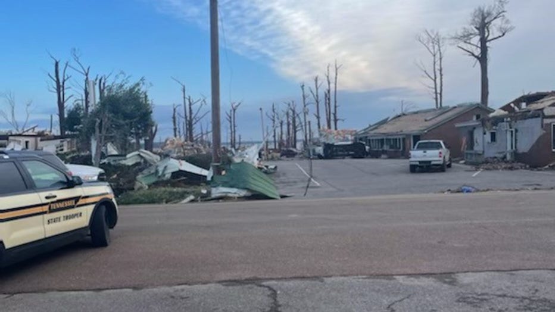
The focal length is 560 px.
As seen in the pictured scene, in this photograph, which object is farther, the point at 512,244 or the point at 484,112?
the point at 484,112

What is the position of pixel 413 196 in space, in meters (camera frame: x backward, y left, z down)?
(-18.73, -4.58, 1.37)

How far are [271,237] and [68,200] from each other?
3419mm

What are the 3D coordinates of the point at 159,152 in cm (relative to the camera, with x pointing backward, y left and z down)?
(-3769, 800, -26)

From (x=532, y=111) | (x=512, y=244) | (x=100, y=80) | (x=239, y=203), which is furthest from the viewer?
(x=100, y=80)

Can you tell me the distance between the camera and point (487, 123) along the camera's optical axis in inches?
1548

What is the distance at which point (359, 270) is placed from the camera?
23.6ft

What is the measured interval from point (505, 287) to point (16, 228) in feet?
19.3

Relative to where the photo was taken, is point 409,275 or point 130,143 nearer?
point 409,275

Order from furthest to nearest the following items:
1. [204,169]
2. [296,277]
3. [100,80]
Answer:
1. [100,80]
2. [204,169]
3. [296,277]

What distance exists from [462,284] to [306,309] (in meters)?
1.99

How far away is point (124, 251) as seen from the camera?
874 centimetres

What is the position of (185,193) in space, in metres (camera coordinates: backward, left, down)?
(-21.39, 3.54, 1.45)

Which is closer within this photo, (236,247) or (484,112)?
(236,247)

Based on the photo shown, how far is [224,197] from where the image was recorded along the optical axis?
810 inches

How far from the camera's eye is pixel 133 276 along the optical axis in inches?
279

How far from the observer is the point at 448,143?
2117 inches

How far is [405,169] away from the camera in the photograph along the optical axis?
116 ft

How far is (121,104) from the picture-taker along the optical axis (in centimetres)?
3969

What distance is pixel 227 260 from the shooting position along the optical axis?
790 centimetres

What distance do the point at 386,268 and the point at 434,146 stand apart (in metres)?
27.1

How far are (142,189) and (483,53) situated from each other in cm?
4892

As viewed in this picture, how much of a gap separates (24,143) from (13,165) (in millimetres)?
34445
